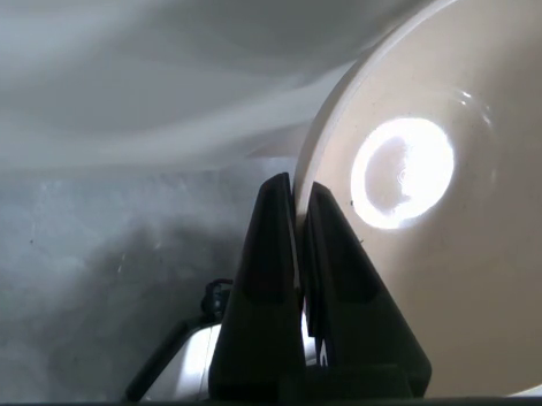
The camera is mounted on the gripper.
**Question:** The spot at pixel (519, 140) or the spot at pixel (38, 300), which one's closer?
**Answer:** The spot at pixel (519, 140)

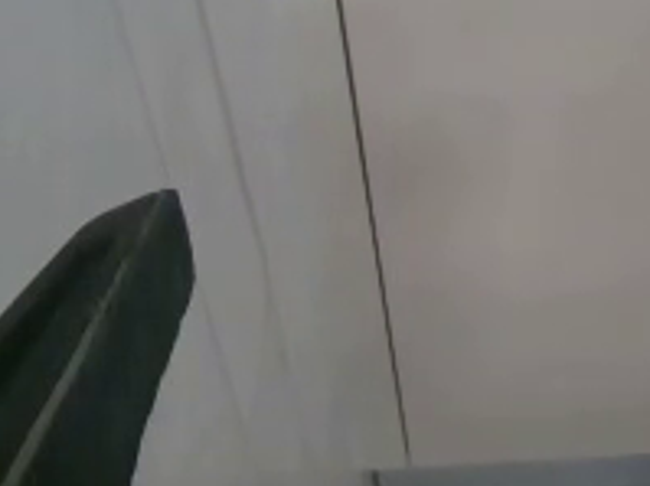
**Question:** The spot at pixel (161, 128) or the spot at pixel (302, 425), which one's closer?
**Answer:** The spot at pixel (161, 128)

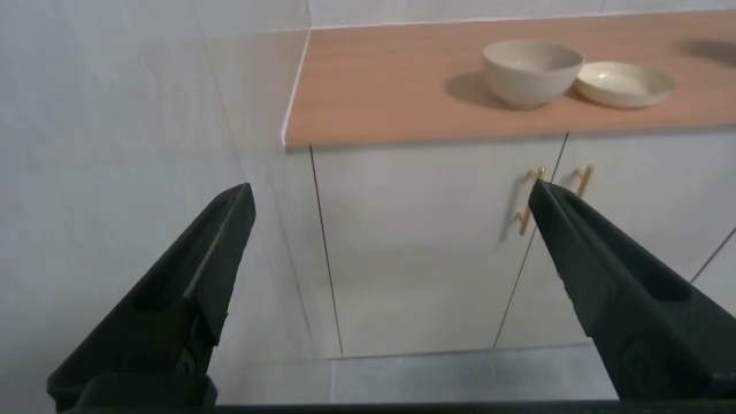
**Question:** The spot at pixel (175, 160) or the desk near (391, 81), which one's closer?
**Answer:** The spot at pixel (175, 160)

